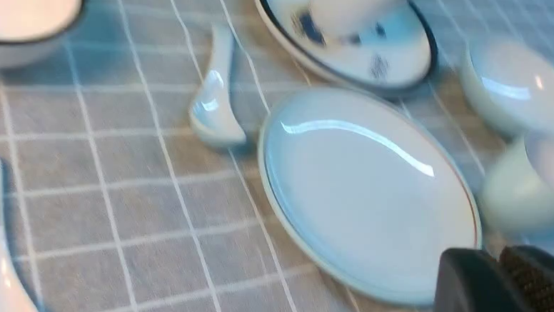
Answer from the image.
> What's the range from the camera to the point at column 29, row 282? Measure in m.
0.333 m or so.
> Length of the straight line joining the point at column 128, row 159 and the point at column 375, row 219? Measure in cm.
About 18.1 cm.
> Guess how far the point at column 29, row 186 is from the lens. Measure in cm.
36.2 cm or so.
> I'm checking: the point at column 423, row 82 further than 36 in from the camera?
no
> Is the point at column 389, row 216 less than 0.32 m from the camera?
no
